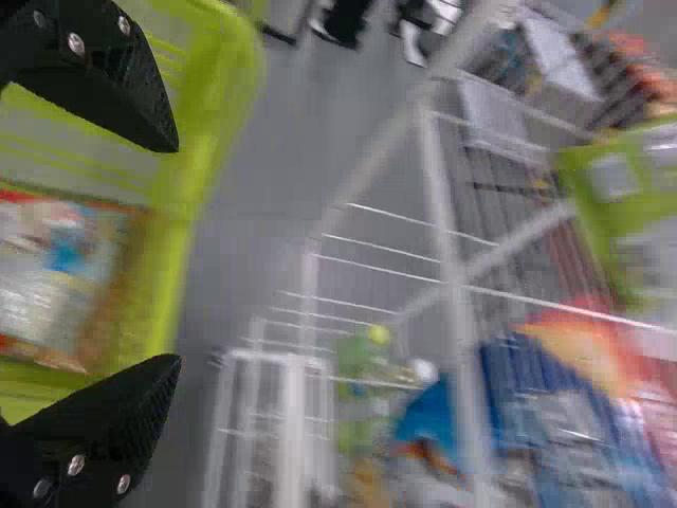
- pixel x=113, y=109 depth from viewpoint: 5.1 in
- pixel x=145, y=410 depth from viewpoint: 4.7 in
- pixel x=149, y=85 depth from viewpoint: 5.4 in
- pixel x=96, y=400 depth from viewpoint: 4.4 in
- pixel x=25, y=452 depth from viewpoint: 3.2 in
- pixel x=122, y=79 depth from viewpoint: 4.8 in
